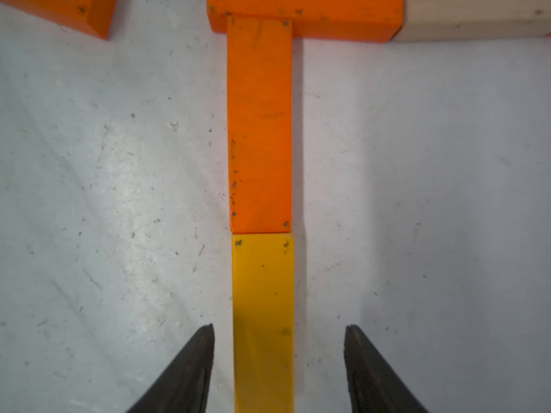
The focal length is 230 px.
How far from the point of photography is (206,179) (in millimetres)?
115

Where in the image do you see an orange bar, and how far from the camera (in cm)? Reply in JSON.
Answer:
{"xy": [261, 122], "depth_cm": 10.3}

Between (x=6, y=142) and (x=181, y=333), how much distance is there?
0.12 meters

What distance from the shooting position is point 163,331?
0.12 meters

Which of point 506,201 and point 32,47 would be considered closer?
point 32,47

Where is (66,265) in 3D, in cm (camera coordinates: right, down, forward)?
(-10.1, 2.6, 11.3)

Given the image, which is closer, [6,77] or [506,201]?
[6,77]

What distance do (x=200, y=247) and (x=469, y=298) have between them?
0.15 metres

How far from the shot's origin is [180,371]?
2.75 inches

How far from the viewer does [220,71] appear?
0.11m

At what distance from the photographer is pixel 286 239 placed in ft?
0.35

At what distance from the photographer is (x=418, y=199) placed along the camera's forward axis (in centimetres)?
12.6

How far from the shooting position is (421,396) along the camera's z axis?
0.13m

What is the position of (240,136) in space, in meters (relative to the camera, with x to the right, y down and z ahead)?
(-0.015, -0.029, 0.103)

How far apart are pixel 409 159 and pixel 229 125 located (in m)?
0.10

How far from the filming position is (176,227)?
0.12 meters

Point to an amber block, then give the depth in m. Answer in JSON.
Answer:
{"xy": [263, 314], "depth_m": 0.109}

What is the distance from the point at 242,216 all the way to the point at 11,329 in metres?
0.12
